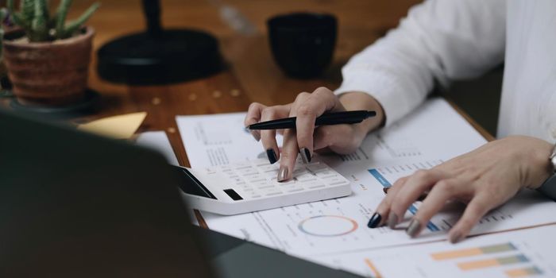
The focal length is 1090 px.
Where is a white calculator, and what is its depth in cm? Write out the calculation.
Location: (258, 186)
Edge pixels: (180, 187), (349, 183)
Apparent span = √((349 - 180)² + (187 - 183)²) = 169 px
Actual span ≈ 16.5 cm
Depth = focal length × actual span / apparent span = 1090 × 16.5 / 169 = 106.4 cm
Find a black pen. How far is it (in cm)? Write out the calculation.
Location: (317, 121)
Edge pixels: (247, 126), (376, 113)
Apparent span = √((376 - 247)² + (126 - 113)²) = 130 px
Actual span ≈ 13.7 cm
Depth = focal length × actual span / apparent span = 1090 × 13.7 / 130 = 114.9 cm
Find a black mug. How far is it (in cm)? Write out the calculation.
Location: (303, 42)
Edge pixels: (270, 43), (335, 41)
Apparent span = √((335 - 270)² + (43 - 41)²) = 65 px
Actual span ≈ 8.6 cm
Depth = focal length × actual span / apparent span = 1090 × 8.6 / 65 = 144.2 cm
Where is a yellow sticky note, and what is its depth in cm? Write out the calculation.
Location: (115, 125)
Edge pixels: (77, 129), (142, 121)
Apparent span = √((142 - 77)² + (129 - 121)²) = 65 px
Actual span ≈ 7.5 cm
Depth = focal length × actual span / apparent span = 1090 × 7.5 / 65 = 125.8 cm
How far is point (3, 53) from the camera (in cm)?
129.9
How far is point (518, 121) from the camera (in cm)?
126.8
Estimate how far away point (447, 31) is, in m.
1.39
